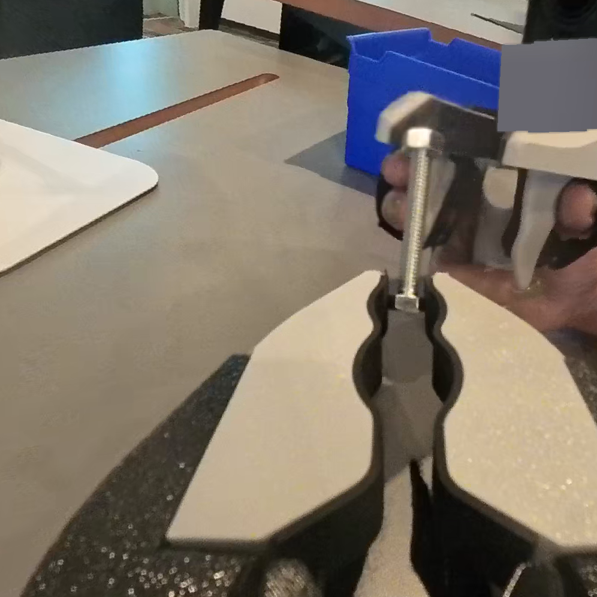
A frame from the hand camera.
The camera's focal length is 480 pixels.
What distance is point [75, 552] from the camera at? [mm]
Around 69mm.
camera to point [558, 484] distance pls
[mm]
Close to 63mm.
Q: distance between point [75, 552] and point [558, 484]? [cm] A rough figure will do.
Roughly 7cm.
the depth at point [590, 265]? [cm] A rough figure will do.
I'd say 23cm.
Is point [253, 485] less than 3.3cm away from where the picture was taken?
Nope
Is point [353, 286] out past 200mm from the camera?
Nope
